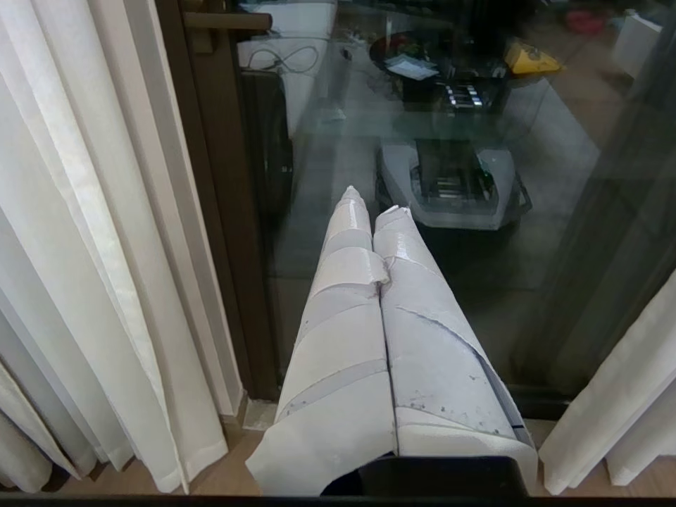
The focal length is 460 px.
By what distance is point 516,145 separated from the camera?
31.15 inches

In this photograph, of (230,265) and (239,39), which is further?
(230,265)

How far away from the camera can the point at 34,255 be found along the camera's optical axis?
0.633 meters

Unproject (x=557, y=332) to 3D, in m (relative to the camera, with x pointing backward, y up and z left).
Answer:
(-1.107, -0.191, -0.528)

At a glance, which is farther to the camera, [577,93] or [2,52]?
[577,93]

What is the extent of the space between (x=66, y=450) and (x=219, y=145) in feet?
2.758

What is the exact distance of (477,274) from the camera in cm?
100.0

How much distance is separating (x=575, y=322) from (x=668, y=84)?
0.568 meters

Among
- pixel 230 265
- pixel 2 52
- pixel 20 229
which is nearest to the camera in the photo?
pixel 2 52

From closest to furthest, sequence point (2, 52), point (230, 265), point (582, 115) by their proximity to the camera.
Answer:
point (2, 52) → point (582, 115) → point (230, 265)

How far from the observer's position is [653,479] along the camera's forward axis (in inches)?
45.67

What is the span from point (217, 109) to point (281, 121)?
0.108m

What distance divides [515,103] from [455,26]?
16.2 cm

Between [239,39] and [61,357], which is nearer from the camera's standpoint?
[239,39]

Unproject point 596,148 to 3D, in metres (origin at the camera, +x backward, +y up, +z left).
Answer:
(-0.780, 0.176, -0.437)

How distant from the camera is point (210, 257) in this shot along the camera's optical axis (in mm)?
962

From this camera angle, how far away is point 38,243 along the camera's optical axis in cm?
62.7

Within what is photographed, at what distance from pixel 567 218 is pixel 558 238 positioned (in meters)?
0.050

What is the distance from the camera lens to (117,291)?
0.707 m

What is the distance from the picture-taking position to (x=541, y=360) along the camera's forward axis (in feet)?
3.888

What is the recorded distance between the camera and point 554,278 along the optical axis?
990 mm

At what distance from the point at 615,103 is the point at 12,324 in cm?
108.5

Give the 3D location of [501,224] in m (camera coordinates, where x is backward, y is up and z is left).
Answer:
(-0.907, 0.056, -0.321)
